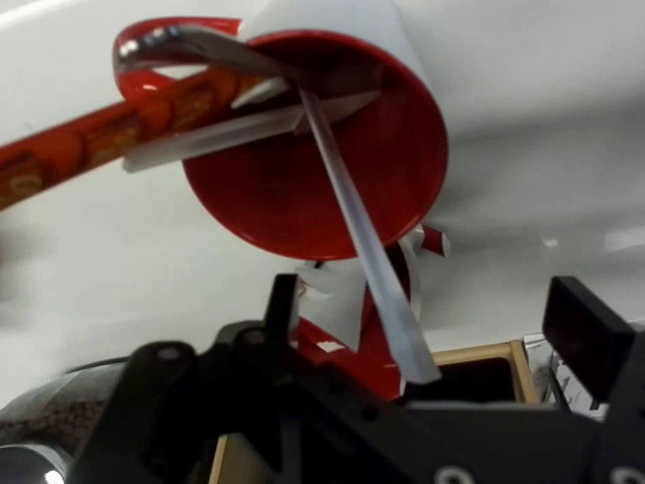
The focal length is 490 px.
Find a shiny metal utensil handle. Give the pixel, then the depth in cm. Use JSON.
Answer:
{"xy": [197, 46], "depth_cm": 11.2}

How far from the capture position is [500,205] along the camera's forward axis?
307 mm

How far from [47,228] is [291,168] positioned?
0.22 m

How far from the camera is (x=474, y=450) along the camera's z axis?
0.08 meters

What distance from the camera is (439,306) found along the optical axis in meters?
0.37

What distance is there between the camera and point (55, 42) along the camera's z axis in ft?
0.84

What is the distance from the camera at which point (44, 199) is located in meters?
0.33

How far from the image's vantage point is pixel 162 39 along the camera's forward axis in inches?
4.09

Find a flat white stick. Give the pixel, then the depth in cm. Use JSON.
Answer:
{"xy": [210, 140], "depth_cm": 15.4}

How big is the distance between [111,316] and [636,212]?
0.39 m

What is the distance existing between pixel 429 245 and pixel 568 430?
0.22 m

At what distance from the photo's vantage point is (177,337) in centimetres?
42.0

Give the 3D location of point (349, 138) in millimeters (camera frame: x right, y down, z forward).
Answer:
(13, -49, 234)

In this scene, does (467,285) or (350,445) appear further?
(467,285)

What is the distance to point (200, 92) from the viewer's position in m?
0.14

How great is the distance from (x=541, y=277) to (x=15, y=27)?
35.2cm

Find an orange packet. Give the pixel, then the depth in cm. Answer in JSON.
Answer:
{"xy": [48, 157], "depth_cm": 10.8}

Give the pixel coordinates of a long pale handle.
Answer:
(365, 234)

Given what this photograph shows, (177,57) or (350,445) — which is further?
(177,57)

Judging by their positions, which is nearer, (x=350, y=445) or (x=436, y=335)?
(x=350, y=445)

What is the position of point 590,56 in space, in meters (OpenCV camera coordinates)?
(0.133, -0.092, 0.243)
